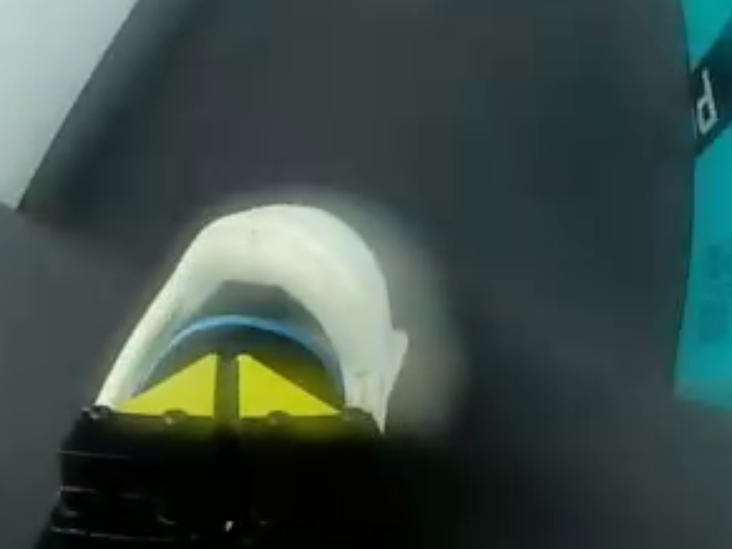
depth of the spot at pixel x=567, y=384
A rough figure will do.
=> 23 cm.
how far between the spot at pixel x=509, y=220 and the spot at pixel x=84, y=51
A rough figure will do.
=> 22 cm.
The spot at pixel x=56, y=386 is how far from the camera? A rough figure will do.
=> 20 cm.
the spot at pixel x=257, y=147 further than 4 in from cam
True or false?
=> True.
